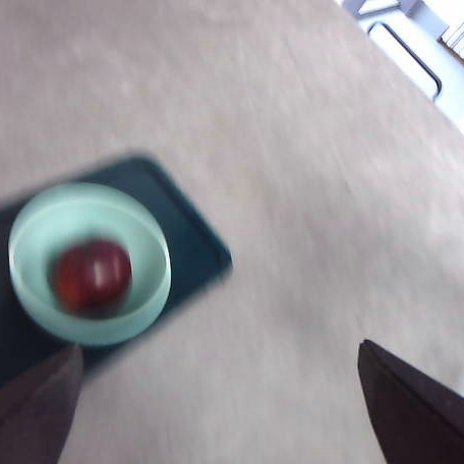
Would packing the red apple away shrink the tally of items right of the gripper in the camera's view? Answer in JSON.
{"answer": "no"}

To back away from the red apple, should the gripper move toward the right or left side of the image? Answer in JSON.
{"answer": "right"}

